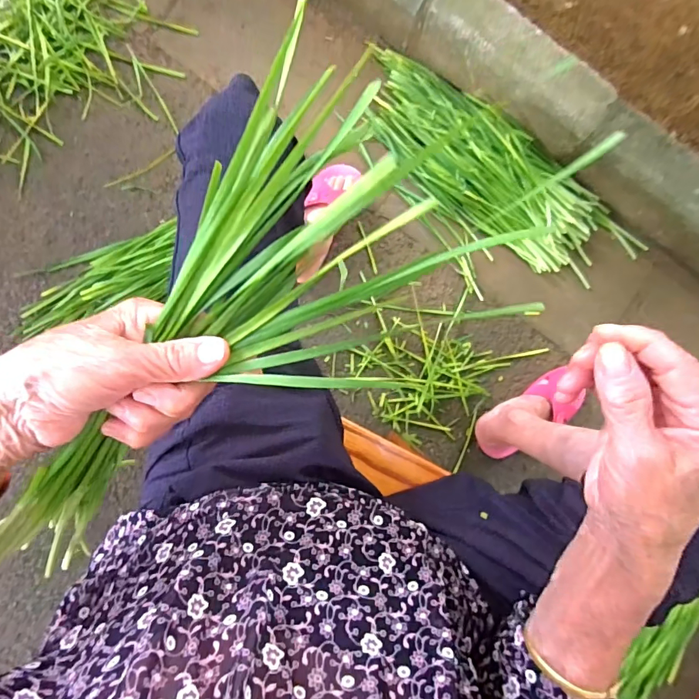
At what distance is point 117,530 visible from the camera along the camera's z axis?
363 millimetres

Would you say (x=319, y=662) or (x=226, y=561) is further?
(x=226, y=561)

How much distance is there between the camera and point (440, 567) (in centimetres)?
33.4

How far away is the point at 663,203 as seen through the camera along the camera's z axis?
779 millimetres

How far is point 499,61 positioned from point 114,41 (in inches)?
26.15

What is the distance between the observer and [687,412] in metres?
0.203

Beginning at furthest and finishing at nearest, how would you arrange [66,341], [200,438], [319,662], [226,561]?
[200,438] > [226,561] > [319,662] > [66,341]

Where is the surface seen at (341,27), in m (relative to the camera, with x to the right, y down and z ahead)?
(-0.015, -0.613, 0.847)

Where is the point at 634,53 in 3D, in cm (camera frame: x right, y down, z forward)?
(53.5, -55.6, 83.6)

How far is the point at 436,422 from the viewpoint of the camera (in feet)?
2.669

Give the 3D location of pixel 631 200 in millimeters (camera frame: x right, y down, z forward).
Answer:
(518, -274, 818)

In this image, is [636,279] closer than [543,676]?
No

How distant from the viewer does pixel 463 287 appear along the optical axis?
83.8 cm

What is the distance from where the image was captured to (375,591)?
282 millimetres

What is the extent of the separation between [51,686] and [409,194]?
784 mm

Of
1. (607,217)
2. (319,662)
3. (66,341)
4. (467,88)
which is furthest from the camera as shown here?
(607,217)

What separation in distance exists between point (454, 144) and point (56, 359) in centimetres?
76.6

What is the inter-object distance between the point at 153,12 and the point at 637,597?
41.69 inches

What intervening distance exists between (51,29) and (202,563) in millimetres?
939

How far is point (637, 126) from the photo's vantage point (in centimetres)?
73.8

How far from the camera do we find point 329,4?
822 millimetres

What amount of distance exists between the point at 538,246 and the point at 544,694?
72.4 cm

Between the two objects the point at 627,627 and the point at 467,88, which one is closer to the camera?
the point at 627,627
